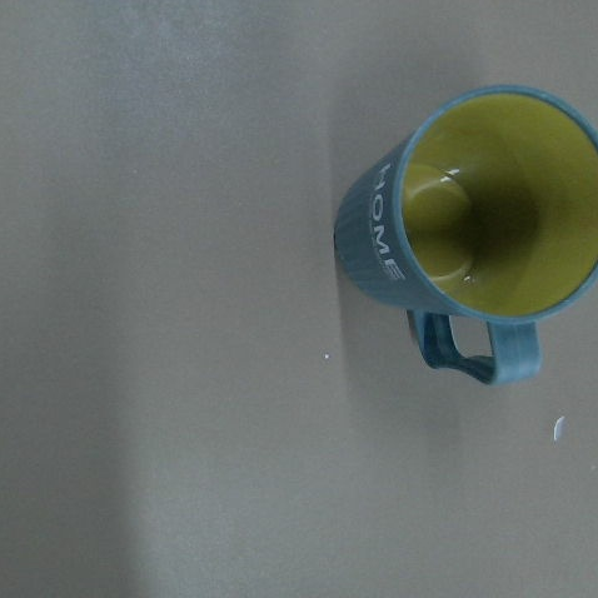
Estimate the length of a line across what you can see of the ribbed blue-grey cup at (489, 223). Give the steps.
True size ~ 8.2 cm
Opposite edges: (409, 137), (565, 305)
Size in the image = sqrt((565 - 409)**2 + (305 - 137)**2) = 229 px
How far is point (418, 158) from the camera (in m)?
0.286
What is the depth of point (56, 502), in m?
0.291
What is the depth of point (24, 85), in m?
0.289
